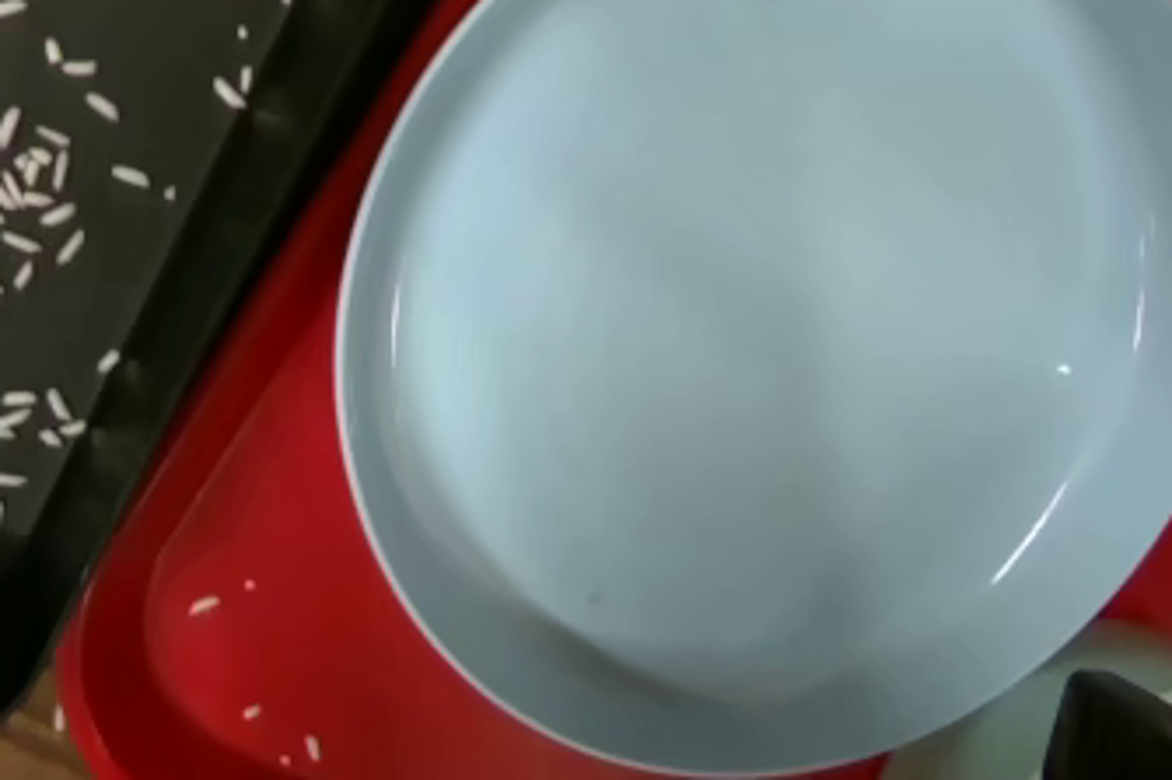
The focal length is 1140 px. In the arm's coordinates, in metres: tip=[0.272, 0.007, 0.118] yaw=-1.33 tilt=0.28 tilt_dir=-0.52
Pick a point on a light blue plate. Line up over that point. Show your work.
Light blue plate: pixel (788, 295)
Where the gripper would land: (377, 361)
Error right in the image ≈ 0.085 m
Error up in the image ≈ 0.006 m
Image right, in the arm's axes = (cos(yaw), sin(yaw)) = (cos(-1.33), sin(-1.33)) = (0.238, -0.971)
Image up, in the arm's axes = (-sin(yaw), cos(yaw)) = (0.971, 0.238)
Move = error right × image right + error up × image up = 0.085 × (0.238, -0.971) + 0.006 × (0.971, 0.238) = (0.026, -0.081) m
Goal = tip + move = (0.272, 0.007) + (0.026, -0.081) = (0.298, -0.074) m
Distance to move = √(0.026² + (-0.081)²) = 0.085 m
Already lined up (within 0.02 m)? 0.085 ≥ 0.02, so no
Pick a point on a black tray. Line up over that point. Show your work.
Black tray: pixel (190, 113)
Where the gripper would land: (377, 361)
Error right in the image ≈ -0.031 m
Error up in the image ≈ 0.043 m
Image right, in the arm's axes = (cos(yaw), sin(yaw)) = (cos(-1.33), sin(-1.33)) = (0.238, -0.971)
Image up, in the arm's axes = (-sin(yaw), cos(yaw)) = (0.971, 0.238)
Move = error right × image right + error up × image up = -0.031 × (0.238, -0.971) + 0.043 × (0.971, 0.238) = (0.034, 0.040) m
Goal = tip + move = (0.272, 0.007) + (0.034, 0.040) = (0.306, 0.047) m
Distance to move = √(0.034² + 0.040²) = 0.052 m
Already lined up (within 0.02 m)? 0.052 ≥ 0.02, so no
